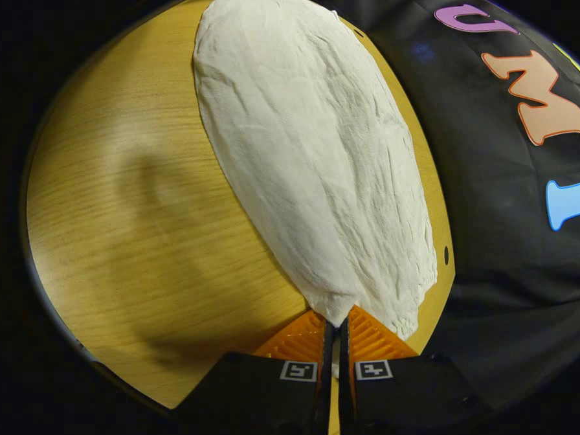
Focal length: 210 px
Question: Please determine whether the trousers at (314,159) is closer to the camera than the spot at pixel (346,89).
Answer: yes

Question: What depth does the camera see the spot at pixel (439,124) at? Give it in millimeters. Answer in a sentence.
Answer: In this image, the depth of the spot at pixel (439,124) is roughly 488 mm.

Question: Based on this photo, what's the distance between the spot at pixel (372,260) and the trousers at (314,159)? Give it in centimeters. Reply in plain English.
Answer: Straight-line distance, the spot at pixel (372,260) to the trousers at (314,159): 10.5 cm.

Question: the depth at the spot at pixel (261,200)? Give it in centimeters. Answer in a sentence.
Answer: The spot at pixel (261,200) appears at a camera distance of 12.4 cm.

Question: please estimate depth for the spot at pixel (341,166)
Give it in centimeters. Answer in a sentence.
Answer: Measured from the camera, the spot at pixel (341,166) is 16.3 cm away.

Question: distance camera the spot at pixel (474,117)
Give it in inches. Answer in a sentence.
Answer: The spot at pixel (474,117) has a depth from the camera of 14.8 in.

